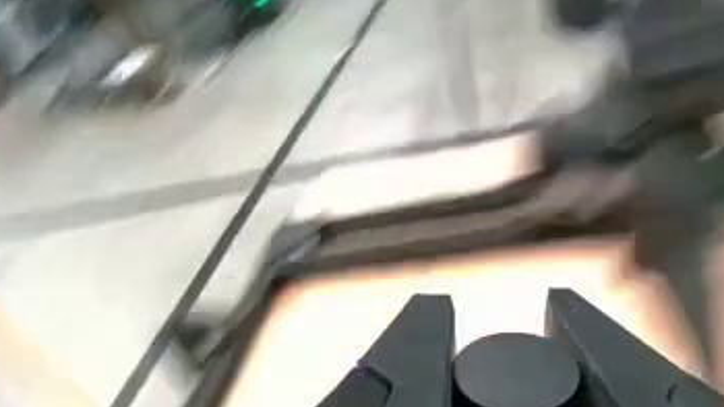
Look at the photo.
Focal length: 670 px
Q: Order the surface at (50, 17) and the dark round cap seen at (511, 395) by distance to the camera: which is closest?
A: The dark round cap seen at (511, 395).
Q: Order the surface at (309, 85) and the surface at (54, 319) by distance to the camera: which is closest?
A: The surface at (54, 319).
Q: Order the surface at (485, 50) and the surface at (286, 195) by distance to the camera: which is closest?
A: The surface at (286, 195).
Q: Order the surface at (23, 91) and the surface at (483, 79) by distance to the camera: which is closest?
A: The surface at (483, 79).
Q: Roughly how far is the surface at (286, 195) from the dark round cap seen at (511, 395) in the actual scene, in metres?
A: 2.56 metres.
Q: Based on this photo, what's the distance between the surface at (23, 91) and the surface at (50, 17), in metres?
A: 0.92 metres.
Q: Kindly provide the distance between the surface at (483, 79) and the surface at (485, 50). (in metres)
A: 0.31 metres.
